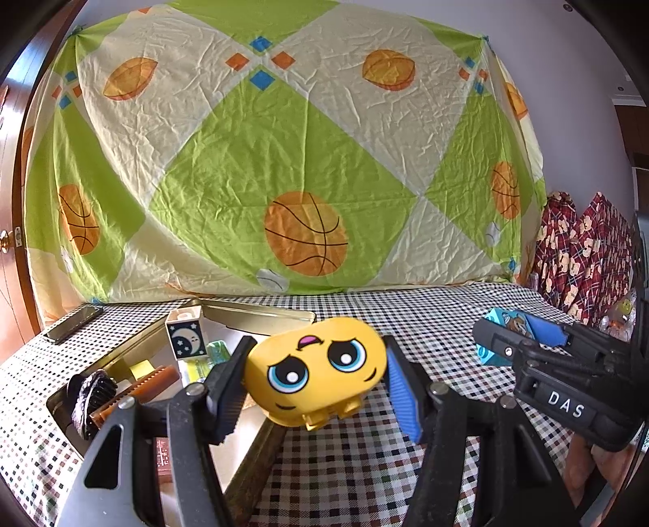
**Tell me which of the blue block @ (497, 320) and the gold tin @ (260, 314) is more distant from the lens.**
It's the gold tin.

**For this image, determine the depth of the green packet @ (217, 351). Measure in millimeters. A rough figure will do.**
213 millimeters or so.

**Camera distance of the brown comb @ (138, 385) in millimeters? A rough figure will do.**
Estimated at 162 millimeters.

**How far from the camera would you say the spot at pixel (256, 95) is in millimeters? A rough figure will do.**
Somewhere near 352 millimeters.

